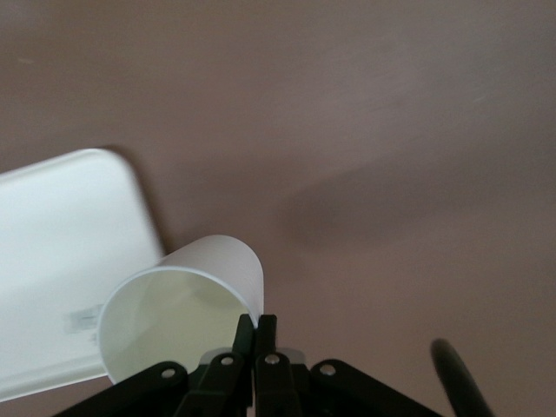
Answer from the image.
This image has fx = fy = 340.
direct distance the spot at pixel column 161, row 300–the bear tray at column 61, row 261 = 199 mm
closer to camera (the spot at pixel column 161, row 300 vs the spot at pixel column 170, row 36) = The spot at pixel column 161, row 300
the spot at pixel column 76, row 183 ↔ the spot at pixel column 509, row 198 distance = 400 mm
